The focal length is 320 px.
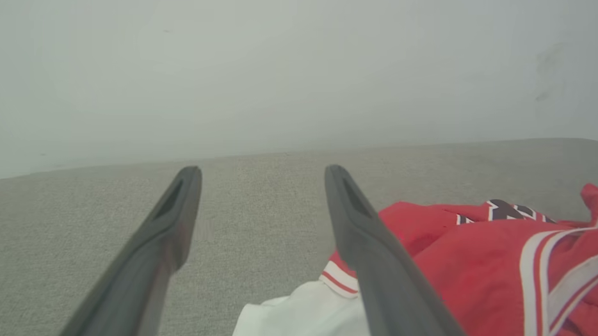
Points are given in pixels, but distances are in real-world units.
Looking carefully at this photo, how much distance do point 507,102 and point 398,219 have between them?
2.159 feet

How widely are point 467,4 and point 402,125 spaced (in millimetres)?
268

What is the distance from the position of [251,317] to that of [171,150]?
48.6cm

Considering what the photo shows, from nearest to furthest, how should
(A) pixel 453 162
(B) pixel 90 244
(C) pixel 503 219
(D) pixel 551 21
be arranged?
1. (C) pixel 503 219
2. (B) pixel 90 244
3. (A) pixel 453 162
4. (D) pixel 551 21

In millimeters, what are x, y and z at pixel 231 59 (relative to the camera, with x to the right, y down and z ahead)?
(-127, -203, 567)

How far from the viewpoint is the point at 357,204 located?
0.089 m

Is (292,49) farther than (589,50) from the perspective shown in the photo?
No

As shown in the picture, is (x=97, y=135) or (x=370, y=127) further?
(x=370, y=127)

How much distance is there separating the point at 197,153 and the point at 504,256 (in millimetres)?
557

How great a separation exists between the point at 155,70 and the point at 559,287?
1.981ft

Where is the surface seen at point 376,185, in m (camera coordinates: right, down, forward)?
(0.094, 0.021, 0.397)

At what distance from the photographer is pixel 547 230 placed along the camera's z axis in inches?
9.36

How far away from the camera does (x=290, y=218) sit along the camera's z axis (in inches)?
13.00

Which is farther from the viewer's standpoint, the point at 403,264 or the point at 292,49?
the point at 292,49

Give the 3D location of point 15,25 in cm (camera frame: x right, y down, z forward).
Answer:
(-47.5, -23.8, 46.0)

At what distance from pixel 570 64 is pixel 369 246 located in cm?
94.5

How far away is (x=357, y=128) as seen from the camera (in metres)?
0.700

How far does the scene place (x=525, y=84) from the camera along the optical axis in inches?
29.25

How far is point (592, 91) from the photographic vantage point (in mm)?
798

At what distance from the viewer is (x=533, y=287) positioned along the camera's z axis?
0.662 feet

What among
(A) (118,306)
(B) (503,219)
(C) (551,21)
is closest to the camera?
(A) (118,306)

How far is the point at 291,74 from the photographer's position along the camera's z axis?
0.607m

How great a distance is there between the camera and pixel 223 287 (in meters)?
0.252
